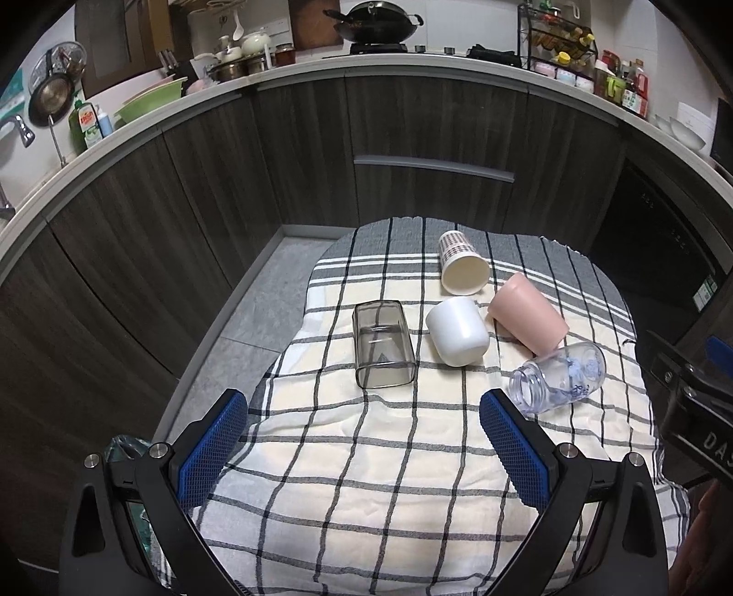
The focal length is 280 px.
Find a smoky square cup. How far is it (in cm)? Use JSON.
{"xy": [382, 344], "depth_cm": 35.9}
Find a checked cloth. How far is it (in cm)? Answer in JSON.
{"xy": [366, 481], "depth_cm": 25.4}
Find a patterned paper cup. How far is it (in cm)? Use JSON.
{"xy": [460, 268], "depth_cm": 37.5}
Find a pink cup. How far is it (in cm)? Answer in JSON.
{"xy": [527, 319], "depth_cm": 31.0}
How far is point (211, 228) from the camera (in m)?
0.816
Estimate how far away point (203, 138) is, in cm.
65.5
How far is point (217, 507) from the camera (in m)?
0.191
